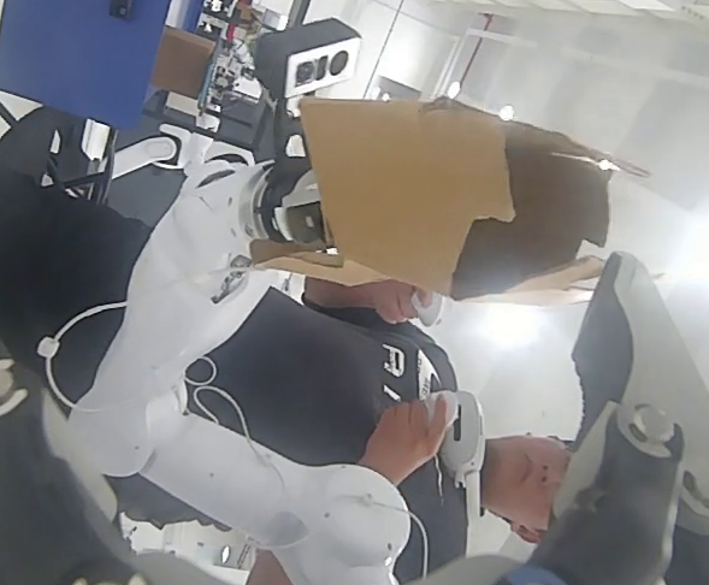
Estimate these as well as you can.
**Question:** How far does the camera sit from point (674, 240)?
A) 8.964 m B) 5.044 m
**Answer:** B

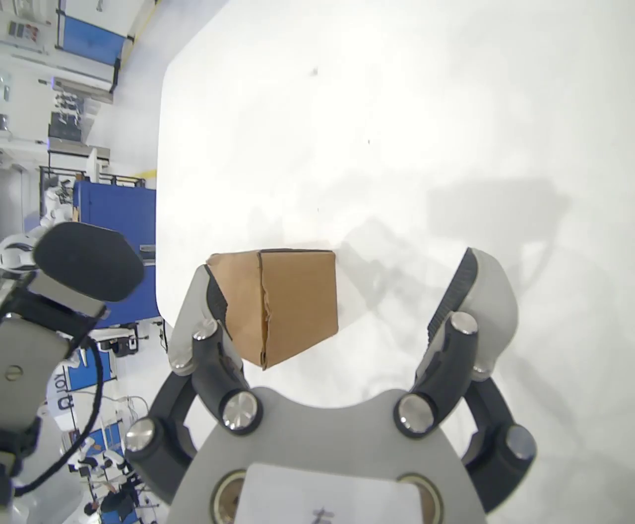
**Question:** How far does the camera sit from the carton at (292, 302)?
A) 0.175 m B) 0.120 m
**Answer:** A

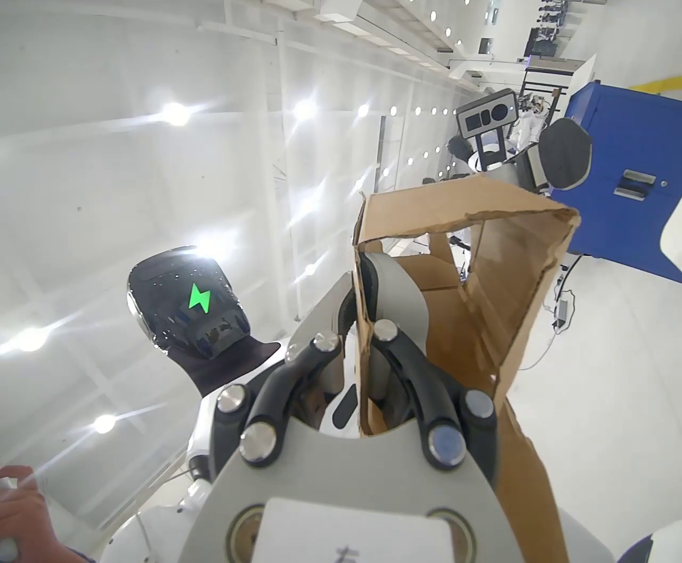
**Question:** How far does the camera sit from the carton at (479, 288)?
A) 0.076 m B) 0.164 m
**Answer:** B

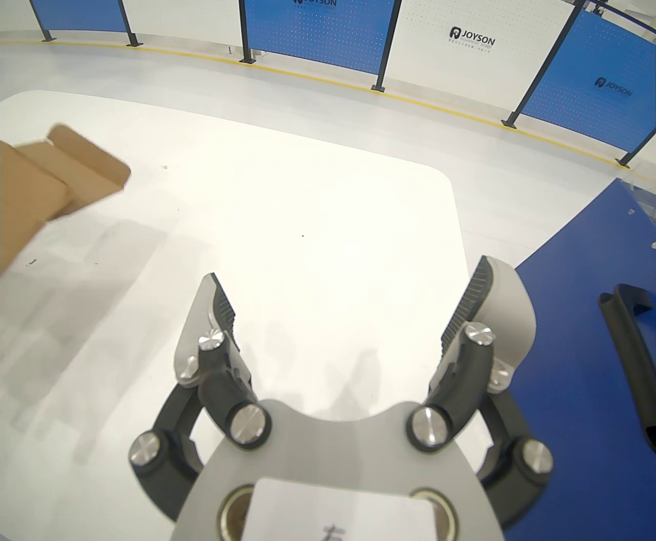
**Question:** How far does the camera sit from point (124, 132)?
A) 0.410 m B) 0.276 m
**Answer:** A

